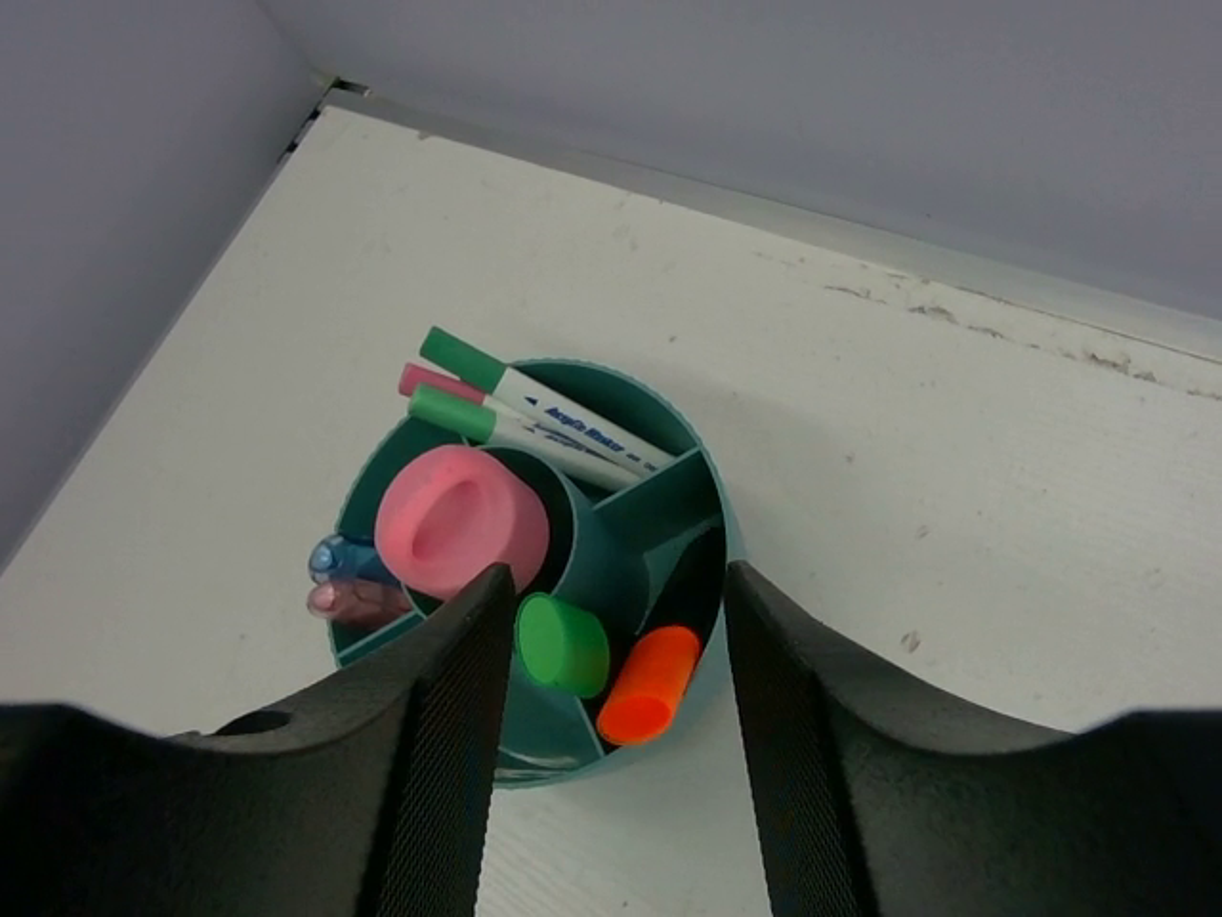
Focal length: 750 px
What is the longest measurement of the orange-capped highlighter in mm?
40 millimeters

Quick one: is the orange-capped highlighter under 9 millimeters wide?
no

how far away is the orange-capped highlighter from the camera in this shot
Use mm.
217 millimeters

